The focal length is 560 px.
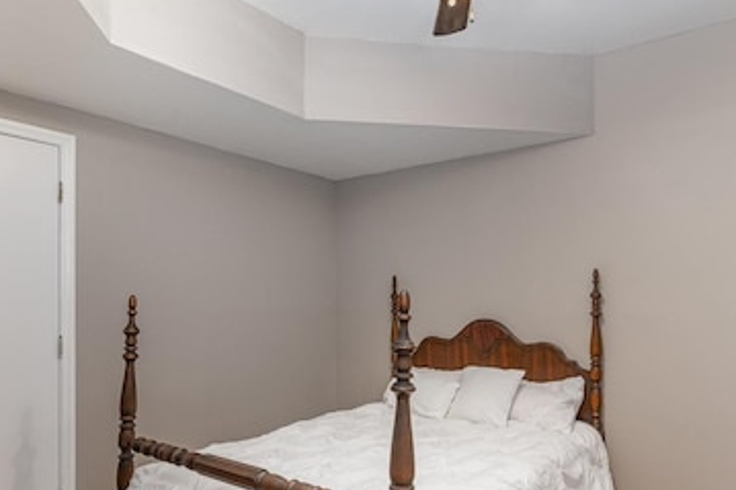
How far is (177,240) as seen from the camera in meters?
3.45

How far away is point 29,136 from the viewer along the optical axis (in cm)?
287

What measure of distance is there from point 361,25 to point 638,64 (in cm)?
161

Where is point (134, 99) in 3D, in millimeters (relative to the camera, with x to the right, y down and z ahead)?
(-1142, -697, 2875)

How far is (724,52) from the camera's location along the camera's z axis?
3010 millimetres

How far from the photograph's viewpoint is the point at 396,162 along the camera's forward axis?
159 inches

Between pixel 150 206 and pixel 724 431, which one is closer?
pixel 724 431

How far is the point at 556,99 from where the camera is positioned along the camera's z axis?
11.0 feet

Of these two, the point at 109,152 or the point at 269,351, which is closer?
the point at 109,152

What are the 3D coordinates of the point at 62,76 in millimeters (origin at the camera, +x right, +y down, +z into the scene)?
(-1355, -732, 2628)

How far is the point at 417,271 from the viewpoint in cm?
410

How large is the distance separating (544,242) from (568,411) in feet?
3.46

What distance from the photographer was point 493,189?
149 inches

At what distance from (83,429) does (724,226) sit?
3551mm

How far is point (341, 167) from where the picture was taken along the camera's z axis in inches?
164

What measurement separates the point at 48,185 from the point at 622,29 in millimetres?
3100

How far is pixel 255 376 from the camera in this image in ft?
12.6

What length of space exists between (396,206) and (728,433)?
2566mm

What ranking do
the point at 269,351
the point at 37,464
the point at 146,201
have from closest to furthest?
the point at 37,464, the point at 146,201, the point at 269,351

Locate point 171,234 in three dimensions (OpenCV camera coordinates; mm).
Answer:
(-1172, -44, 3417)

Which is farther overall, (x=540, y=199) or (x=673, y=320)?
(x=540, y=199)

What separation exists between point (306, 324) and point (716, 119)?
2949 mm

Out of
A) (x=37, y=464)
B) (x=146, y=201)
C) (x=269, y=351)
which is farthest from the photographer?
(x=269, y=351)
